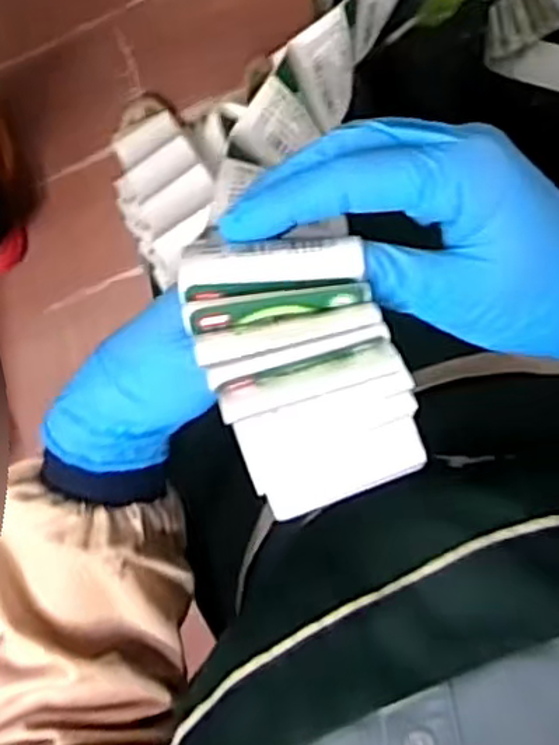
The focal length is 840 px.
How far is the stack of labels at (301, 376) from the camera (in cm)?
29.5
